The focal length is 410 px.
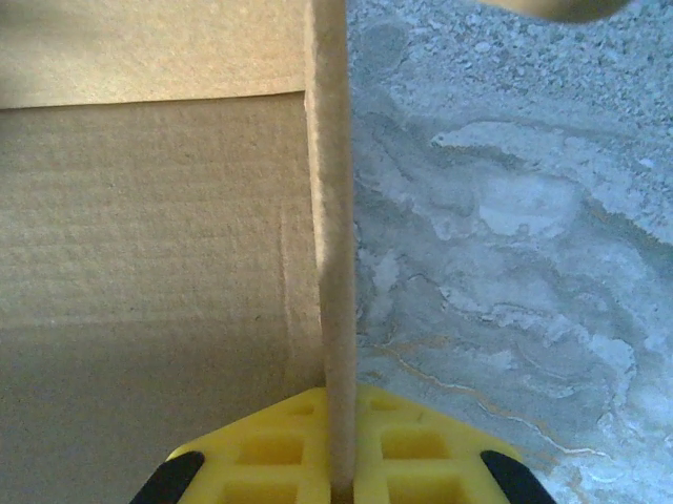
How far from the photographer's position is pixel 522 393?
101 mm

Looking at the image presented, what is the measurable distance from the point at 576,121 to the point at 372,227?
0.055 meters

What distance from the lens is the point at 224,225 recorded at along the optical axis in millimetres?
90

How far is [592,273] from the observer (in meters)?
0.099

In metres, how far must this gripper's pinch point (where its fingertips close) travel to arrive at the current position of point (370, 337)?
0.017

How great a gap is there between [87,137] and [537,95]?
0.336 feet

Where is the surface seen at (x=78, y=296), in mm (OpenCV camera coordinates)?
(-59, 10, 92)

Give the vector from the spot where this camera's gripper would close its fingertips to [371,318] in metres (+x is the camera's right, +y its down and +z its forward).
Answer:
(0.007, -0.020, 0.005)

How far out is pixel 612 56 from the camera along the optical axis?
9.6 cm

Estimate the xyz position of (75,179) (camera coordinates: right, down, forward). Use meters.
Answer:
(-0.058, -0.016, 0.089)

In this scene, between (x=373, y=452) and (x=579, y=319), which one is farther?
(x=579, y=319)

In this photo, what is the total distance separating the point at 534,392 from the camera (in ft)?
0.331

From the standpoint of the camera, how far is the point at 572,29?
9.5 centimetres

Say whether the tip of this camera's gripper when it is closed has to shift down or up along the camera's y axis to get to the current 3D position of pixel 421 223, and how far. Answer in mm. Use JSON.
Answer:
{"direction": "up", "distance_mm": 42}

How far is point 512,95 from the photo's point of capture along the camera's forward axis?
3.77 inches

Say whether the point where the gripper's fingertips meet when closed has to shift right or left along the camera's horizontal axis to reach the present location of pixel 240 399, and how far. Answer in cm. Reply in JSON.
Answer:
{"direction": "left", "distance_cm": 2.4}

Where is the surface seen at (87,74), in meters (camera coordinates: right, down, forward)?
(-0.053, -0.038, 0.086)

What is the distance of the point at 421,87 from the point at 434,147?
0.014 meters

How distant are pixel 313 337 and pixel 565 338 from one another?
0.062 m

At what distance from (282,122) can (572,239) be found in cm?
7.4

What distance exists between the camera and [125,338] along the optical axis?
93 mm

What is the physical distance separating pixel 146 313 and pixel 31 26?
6.5 centimetres

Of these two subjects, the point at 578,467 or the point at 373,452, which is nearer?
the point at 373,452

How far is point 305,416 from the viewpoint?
0.250 feet
